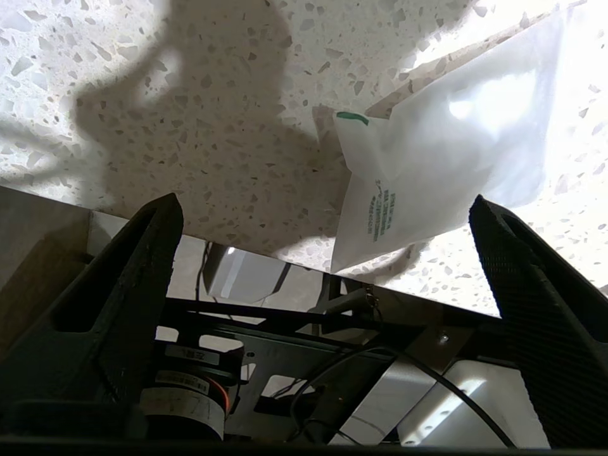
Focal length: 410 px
Prompt: For my depth test, please say which of the spot at (x=246, y=325) and the spot at (x=42, y=46) is the farther object. Answer in a sentence.
Response: The more distant is the spot at (x=246, y=325).

Prompt: For my depth test, please say which of the spot at (x=546, y=103) and the spot at (x=548, y=341) is the farther object. Answer in a sentence.
Response: The more distant is the spot at (x=546, y=103).

Prompt: For my depth test, please say which of the spot at (x=198, y=95) and the spot at (x=532, y=335) is the farther object. Answer in a sentence.
Response: The more distant is the spot at (x=198, y=95).

Prompt: Give me the depth of the spot at (x=76, y=348). (in centimeters) Answer in a sentence.
Response: It's roughly 7.3 centimetres from the lens.

Prompt: What is the Euclidean distance between the spot at (x=548, y=341) and the spot at (x=246, y=325)? (in centimeters) Answer in a sentence.
Response: It comes to 24.9 centimetres.

Prompt: How far are the spot at (x=532, y=335) and the spot at (x=76, y=348) from each other? (in centimeters) Tell me briefly.
Response: Approximately 9.8 centimetres.

